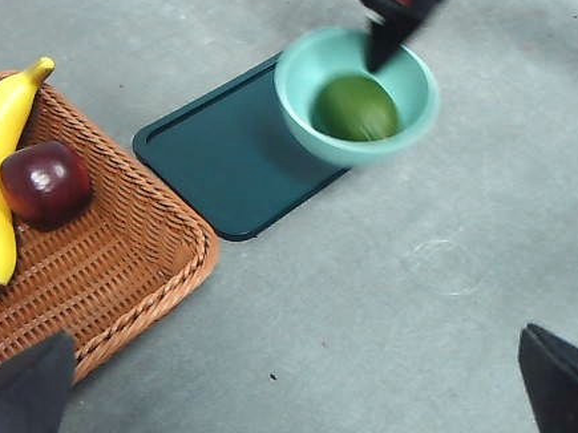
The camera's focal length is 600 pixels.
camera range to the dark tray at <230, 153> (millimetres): 536
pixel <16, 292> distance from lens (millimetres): 449
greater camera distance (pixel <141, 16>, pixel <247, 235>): pixel <141, 16>
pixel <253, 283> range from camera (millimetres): 464
